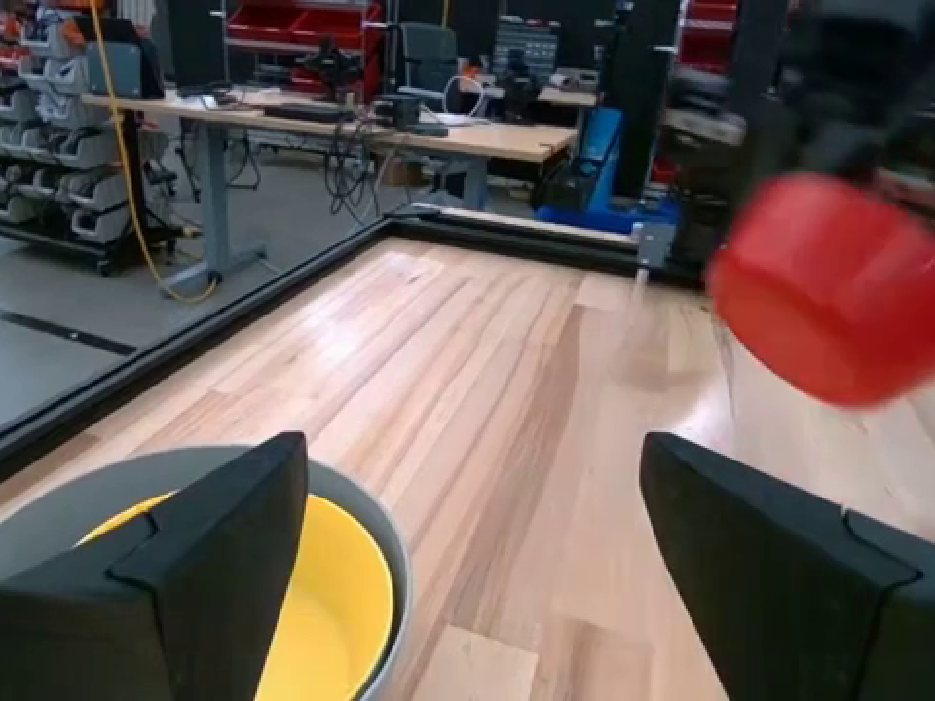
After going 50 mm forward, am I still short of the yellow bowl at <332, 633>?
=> yep
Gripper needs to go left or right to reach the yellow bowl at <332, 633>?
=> Measured against the claw, the yellow bowl at <332, 633> lies left.
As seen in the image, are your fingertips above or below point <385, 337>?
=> The fingertips appear below point <385, 337> in the image.
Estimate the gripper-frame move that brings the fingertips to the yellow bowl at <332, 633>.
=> Measured from the fingertips in the end effector's frame, the yellow bowl at <332, 633> lies 46 mm to the left, 133 mm down and 100 mm forward.
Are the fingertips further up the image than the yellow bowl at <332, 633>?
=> Yep.
